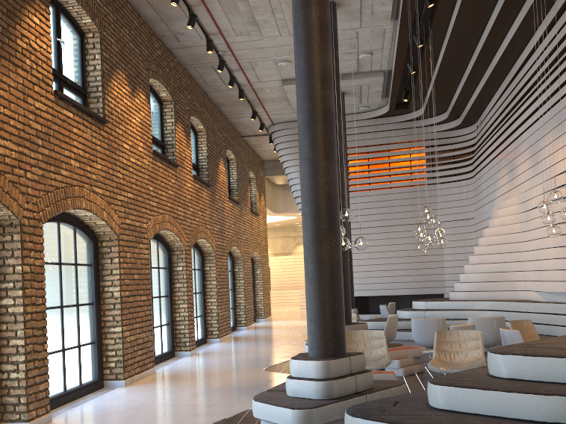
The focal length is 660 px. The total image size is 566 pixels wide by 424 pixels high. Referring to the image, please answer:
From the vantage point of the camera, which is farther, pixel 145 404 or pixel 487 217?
pixel 487 217

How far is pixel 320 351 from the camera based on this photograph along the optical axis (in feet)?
20.5

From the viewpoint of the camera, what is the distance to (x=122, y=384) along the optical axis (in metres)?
9.48

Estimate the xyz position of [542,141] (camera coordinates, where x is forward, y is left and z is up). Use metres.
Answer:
(10.97, -4.20, 1.13)

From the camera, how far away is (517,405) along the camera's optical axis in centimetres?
398

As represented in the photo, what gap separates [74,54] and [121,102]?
116 centimetres

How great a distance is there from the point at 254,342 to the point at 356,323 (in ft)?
18.3

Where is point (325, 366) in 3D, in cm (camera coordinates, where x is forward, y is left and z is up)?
(605, -39, -144)

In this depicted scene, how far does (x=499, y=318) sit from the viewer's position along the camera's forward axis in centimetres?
1030

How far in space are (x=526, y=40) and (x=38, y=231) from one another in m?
8.85

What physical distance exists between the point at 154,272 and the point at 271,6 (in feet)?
17.2

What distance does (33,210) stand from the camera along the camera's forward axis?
7200 millimetres

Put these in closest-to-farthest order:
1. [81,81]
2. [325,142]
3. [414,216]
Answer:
[325,142] → [81,81] → [414,216]

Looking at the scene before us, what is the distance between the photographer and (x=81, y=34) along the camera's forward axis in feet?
31.5

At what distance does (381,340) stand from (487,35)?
20.6 feet

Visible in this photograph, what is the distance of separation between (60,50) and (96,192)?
6.27 feet

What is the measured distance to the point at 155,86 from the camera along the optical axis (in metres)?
12.7

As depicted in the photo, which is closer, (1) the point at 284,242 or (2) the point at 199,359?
(2) the point at 199,359

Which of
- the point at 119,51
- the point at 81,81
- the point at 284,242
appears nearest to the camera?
the point at 81,81

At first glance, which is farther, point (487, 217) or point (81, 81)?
point (487, 217)

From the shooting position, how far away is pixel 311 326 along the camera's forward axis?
20.8 ft

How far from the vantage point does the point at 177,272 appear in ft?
44.1

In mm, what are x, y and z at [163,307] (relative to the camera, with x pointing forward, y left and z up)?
(12945, 2375, -1896)
